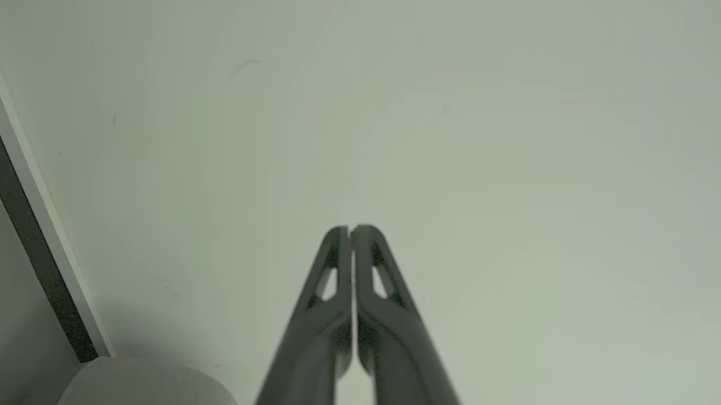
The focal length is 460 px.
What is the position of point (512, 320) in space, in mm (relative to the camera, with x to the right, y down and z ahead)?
(252, 197, 758)

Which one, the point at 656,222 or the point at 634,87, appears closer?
the point at 634,87

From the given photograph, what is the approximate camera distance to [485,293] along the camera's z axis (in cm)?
72.6

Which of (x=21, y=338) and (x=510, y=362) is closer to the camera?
(x=21, y=338)

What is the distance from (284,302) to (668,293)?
61.1cm

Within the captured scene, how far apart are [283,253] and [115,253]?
0.262 m

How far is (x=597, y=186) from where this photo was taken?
2.035ft

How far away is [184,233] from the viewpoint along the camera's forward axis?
26.09 inches

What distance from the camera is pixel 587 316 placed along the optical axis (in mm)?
752

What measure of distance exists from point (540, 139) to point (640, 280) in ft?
1.030

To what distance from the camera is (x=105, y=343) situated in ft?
2.582

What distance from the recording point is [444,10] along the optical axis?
1.640 ft

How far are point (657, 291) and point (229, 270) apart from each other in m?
0.673

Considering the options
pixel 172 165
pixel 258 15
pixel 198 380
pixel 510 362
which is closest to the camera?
pixel 258 15

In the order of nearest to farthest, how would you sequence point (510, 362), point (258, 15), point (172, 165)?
point (258, 15), point (172, 165), point (510, 362)

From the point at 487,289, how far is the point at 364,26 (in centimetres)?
44.2

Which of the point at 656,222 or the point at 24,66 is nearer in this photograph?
the point at 24,66

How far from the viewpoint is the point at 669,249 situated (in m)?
0.676

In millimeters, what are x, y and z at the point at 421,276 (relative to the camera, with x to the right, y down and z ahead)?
(93, 113, 698)

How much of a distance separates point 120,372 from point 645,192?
792mm

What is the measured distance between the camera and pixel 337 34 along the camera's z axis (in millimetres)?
512

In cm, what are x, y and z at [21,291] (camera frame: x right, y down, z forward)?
(-52.4, 13.9, 66.8)

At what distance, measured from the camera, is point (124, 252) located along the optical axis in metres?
0.683
